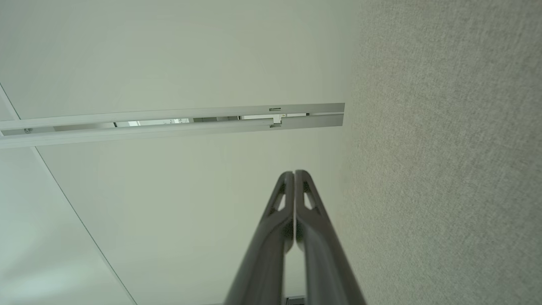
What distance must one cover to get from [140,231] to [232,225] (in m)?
0.369

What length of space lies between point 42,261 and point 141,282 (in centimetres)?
41.9

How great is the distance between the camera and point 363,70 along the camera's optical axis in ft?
1.079

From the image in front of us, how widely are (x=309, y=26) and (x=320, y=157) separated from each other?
1.345 feet

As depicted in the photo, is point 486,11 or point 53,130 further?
point 53,130

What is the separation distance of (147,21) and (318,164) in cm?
65.1

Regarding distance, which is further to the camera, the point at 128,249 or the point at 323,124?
the point at 128,249

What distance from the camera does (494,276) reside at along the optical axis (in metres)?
0.139

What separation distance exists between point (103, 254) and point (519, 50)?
137.0cm

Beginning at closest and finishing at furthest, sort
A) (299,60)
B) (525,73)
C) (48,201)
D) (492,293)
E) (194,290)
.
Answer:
1. (525,73)
2. (492,293)
3. (299,60)
4. (48,201)
5. (194,290)

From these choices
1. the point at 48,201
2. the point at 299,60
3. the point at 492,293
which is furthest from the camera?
the point at 48,201

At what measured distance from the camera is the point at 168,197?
0.929m

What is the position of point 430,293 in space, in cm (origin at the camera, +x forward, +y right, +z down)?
(19.8, 13.5, 12.0)

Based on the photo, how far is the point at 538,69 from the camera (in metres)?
0.111

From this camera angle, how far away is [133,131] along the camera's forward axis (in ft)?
2.575

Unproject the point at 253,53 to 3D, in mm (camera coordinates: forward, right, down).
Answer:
(683, -47, -270)

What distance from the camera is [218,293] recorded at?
124.5 cm

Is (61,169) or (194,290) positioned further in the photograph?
(194,290)

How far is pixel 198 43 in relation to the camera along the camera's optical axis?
671 millimetres

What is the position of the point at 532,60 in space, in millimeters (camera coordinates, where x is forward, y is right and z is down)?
(114, 132, -47)

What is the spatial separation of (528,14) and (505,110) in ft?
0.163

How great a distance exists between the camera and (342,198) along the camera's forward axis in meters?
0.437

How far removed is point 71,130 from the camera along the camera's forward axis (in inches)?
30.92
